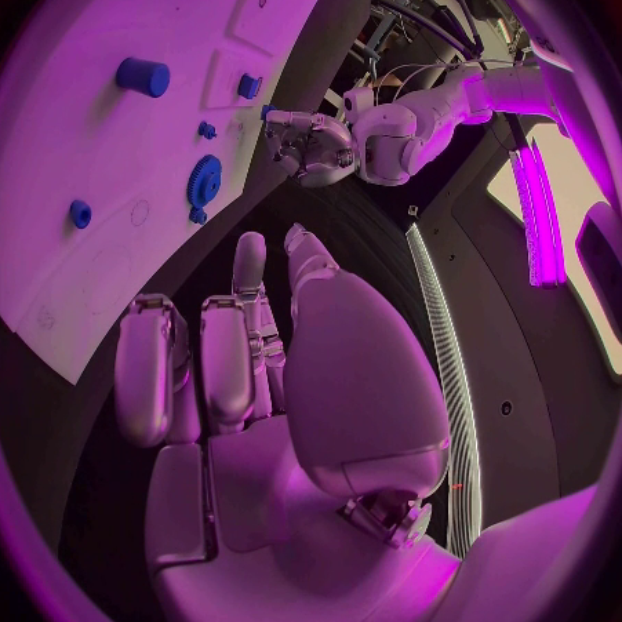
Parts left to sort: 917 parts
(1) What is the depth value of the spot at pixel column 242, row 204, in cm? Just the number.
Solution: 39.5
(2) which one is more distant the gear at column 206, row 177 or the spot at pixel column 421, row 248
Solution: spot at pixel column 421, row 248
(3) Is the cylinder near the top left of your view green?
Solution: No, it's blue.
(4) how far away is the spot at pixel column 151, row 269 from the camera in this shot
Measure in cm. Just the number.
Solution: 17.5
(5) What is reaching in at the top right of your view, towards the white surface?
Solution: A robot arm and hand
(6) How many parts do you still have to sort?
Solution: There are 917 parts left to sort.
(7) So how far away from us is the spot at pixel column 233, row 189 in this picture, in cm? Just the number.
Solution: 30.2
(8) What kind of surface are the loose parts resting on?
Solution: They are on a flat, pale surface that looks white under the purple light.
